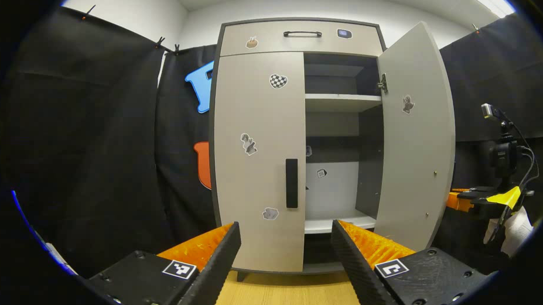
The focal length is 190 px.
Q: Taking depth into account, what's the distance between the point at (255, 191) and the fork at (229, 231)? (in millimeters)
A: I can't see the fork here.
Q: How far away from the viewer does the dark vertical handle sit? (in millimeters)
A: Approximately 451mm.
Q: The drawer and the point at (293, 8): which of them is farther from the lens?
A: The point at (293, 8) is the farther one.
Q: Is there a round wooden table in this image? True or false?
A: False
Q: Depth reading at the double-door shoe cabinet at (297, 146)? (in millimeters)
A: It's roughly 464mm from the lens.
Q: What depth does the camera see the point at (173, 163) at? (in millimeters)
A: It's about 939mm away.
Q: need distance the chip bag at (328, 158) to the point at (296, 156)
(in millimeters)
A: I don't see a chip bag.
